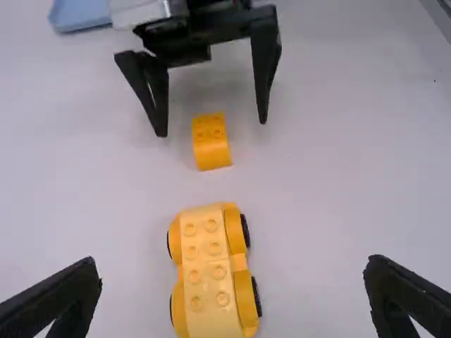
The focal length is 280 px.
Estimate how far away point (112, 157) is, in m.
0.28
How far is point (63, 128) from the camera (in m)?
0.32
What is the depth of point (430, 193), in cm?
22.3
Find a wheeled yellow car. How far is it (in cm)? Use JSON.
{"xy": [215, 299], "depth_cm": 17.2}
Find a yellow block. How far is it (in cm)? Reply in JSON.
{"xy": [210, 144], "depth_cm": 24.9}
